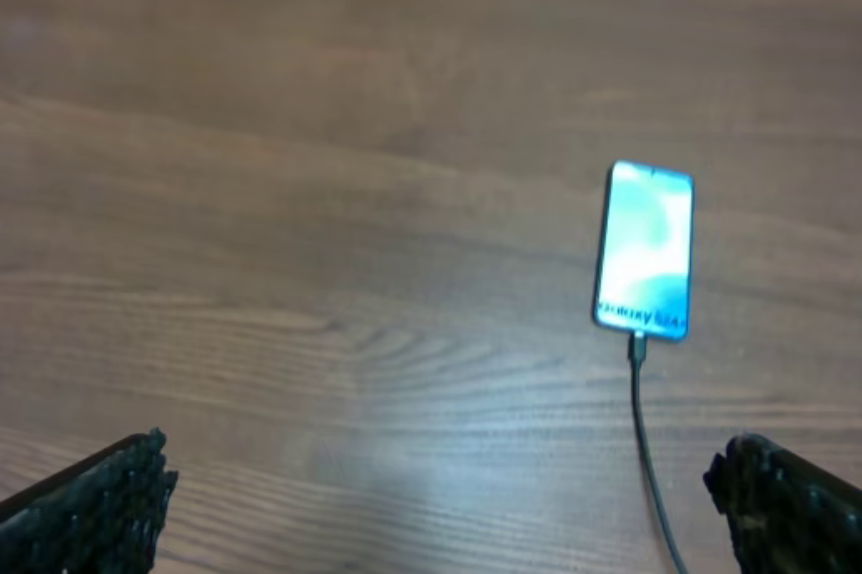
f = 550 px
Find the distance between the phone and the camera. 0.466 metres
Width across the phone, please. 0.076 metres
